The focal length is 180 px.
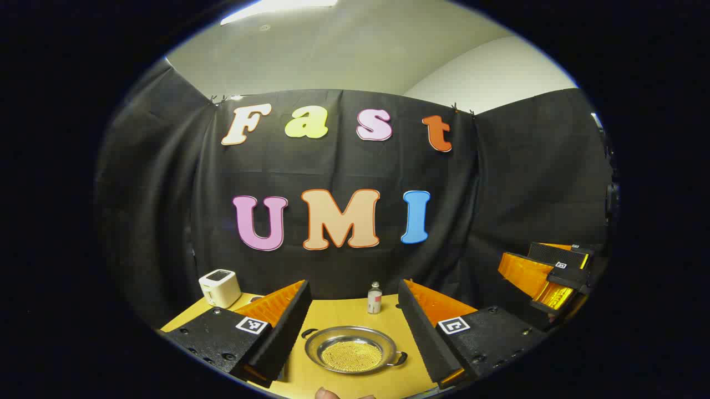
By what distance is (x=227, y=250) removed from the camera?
721 mm

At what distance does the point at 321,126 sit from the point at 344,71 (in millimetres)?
1436

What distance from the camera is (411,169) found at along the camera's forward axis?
845 mm

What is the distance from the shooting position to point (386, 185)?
2.724 ft

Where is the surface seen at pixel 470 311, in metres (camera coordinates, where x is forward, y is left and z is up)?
(0.074, -0.074, -0.079)

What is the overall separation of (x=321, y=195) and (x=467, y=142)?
2.889 ft

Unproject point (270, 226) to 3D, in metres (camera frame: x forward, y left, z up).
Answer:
(0.773, 0.405, -0.133)

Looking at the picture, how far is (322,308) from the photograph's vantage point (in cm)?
69.0

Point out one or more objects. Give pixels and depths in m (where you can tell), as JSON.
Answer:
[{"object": "shallow metal pot", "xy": [350, 349]}, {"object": "yellow table", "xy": [333, 310], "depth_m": 0.680}, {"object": "small bottle", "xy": [375, 298], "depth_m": 0.635}, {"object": "white boxy appliance", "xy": [220, 287], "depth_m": 0.505}]

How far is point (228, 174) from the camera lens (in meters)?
0.76

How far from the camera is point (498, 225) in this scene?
0.66 meters

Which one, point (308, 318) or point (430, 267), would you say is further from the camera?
point (430, 267)

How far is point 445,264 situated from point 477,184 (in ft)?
1.78

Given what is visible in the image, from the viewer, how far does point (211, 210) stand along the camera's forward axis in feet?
2.37

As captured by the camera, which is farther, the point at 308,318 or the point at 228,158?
the point at 228,158

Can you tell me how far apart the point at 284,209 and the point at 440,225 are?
77.4cm

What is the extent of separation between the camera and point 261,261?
2.469 ft
